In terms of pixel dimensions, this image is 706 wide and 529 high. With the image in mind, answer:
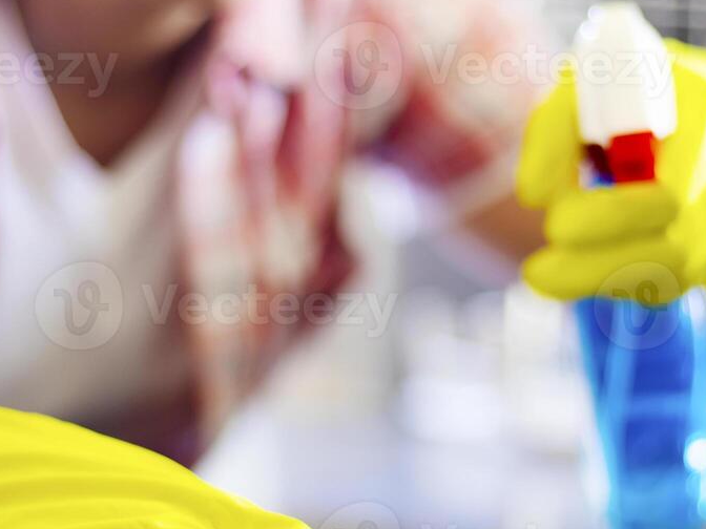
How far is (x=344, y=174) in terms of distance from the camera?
4.64 feet

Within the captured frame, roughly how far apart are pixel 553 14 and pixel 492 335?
0.65 metres

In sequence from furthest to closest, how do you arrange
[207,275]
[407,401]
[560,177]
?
1. [407,401]
2. [207,275]
3. [560,177]

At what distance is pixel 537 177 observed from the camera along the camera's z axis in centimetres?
86

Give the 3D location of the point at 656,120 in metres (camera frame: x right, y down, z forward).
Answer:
(0.17, -0.08, 0.71)

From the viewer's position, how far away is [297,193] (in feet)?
4.49

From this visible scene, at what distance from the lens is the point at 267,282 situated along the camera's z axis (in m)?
1.36

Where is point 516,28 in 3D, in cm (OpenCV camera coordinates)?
(19, -27, 143)

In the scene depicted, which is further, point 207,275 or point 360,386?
point 360,386

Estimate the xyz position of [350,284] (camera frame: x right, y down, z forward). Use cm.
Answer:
(0, 2, 145)

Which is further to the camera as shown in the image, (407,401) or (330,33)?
(407,401)

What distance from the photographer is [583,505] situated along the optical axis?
3.19 feet

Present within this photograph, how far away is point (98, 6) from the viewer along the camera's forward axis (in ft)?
4.07

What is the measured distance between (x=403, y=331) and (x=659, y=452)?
1431 mm

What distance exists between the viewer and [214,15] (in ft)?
4.21

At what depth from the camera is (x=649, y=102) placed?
0.70 meters

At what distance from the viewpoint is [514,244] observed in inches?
54.8

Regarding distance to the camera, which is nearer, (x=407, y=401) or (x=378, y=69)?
(x=378, y=69)

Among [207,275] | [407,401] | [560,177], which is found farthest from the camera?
[407,401]

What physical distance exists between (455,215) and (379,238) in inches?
23.3

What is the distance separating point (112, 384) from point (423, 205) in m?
0.45

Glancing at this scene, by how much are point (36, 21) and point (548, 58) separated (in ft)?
1.91

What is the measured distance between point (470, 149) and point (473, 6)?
17 cm
